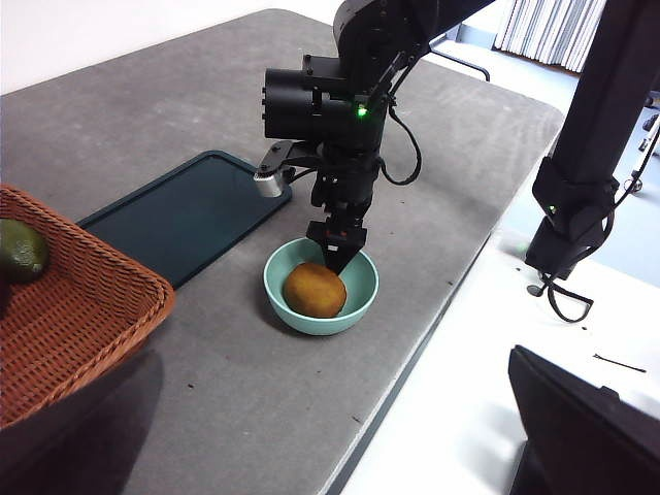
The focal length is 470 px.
The plate at (x=186, y=211) and the teal bowl at (x=274, y=304) sit about 220 mm from each other.
The 3D distance between the brown wicker basket at (x=62, y=309) and the point at (x=244, y=166) comes to 319 mm.
A straight line from the point at (x=133, y=174) to the green fruit at (x=21, y=251) would be 223 mm long.
Of the brown wicker basket at (x=62, y=309) and the plate at (x=186, y=211), the one farther from the camera is the plate.
Of the green fruit at (x=21, y=251) and the point at (x=244, y=166), the one with the larger depth is the point at (x=244, y=166).
